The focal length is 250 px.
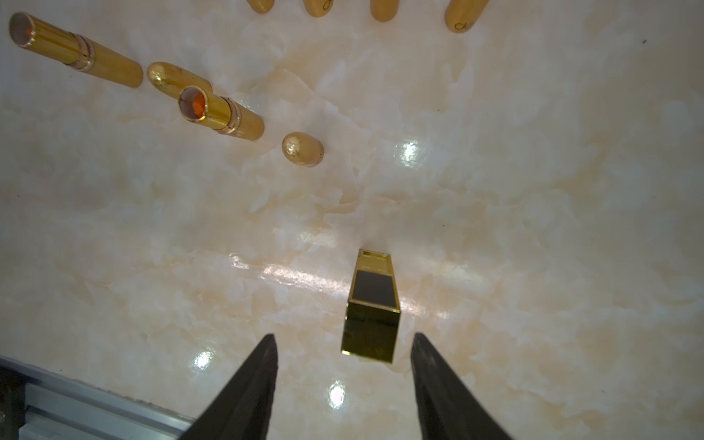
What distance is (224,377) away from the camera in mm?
202

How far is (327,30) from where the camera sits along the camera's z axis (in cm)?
16.3

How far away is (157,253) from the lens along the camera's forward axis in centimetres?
19.8

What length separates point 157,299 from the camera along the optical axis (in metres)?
0.202

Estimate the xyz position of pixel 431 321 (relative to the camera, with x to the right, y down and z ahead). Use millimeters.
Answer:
(63, 73, 175)

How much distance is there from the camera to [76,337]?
218mm

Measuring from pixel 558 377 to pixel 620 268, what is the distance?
0.259 ft

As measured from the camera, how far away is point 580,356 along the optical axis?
0.543 feet

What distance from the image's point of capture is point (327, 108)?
6.63 inches

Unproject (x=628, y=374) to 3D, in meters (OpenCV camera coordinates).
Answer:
(0.189, 0.101, 0.163)

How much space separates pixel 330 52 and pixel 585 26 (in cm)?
15.3

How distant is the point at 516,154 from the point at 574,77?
0.168 feet

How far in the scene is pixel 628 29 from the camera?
0.466ft

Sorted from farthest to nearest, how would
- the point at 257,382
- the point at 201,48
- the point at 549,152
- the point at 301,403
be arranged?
the point at 301,403
the point at 201,48
the point at 549,152
the point at 257,382

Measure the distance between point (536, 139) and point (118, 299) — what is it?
33.5 cm

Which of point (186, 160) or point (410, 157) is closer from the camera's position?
point (410, 157)

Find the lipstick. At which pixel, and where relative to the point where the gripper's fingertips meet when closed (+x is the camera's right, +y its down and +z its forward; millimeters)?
(370, 309), offset (10, -13, 7)

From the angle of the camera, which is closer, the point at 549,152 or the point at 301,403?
the point at 549,152
